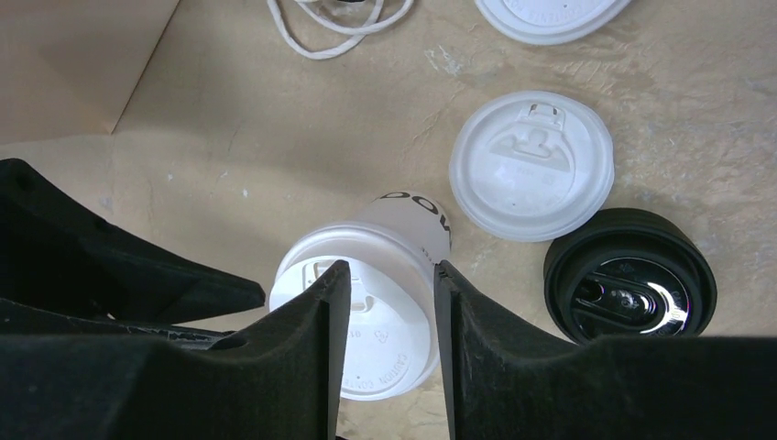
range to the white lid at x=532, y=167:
24 centimeters.
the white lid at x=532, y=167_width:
9 centimeters.
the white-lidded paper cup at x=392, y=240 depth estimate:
18 centimeters.
